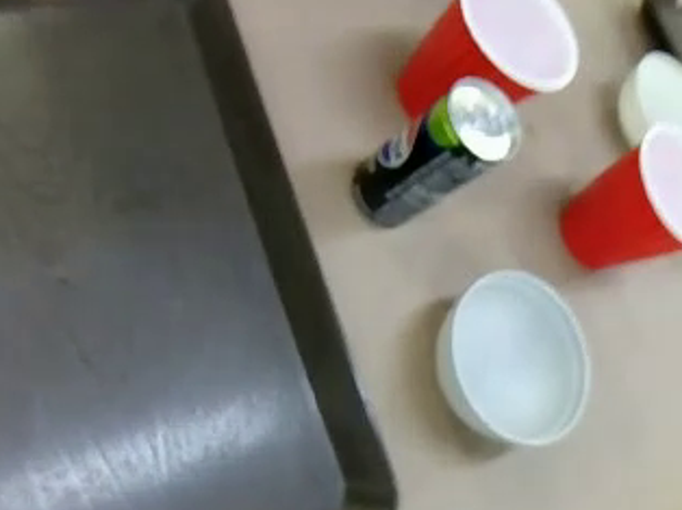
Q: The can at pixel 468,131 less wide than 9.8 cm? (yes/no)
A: Yes.
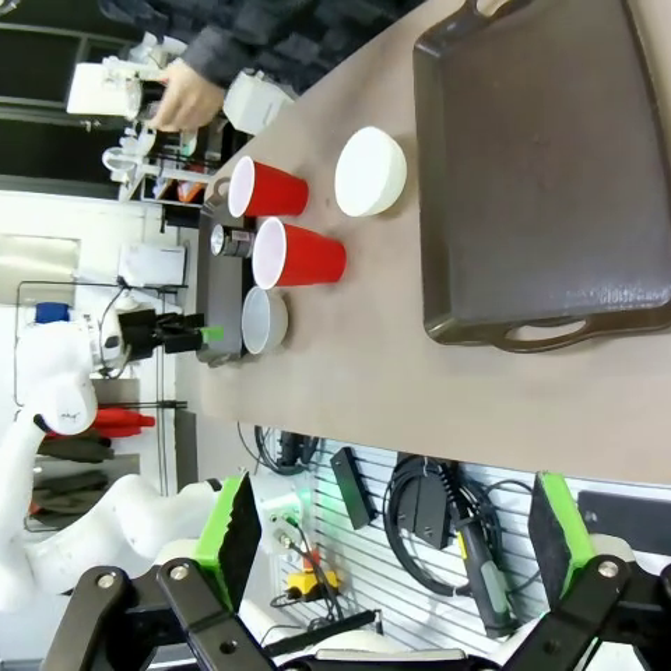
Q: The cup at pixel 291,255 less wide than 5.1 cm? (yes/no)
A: No.
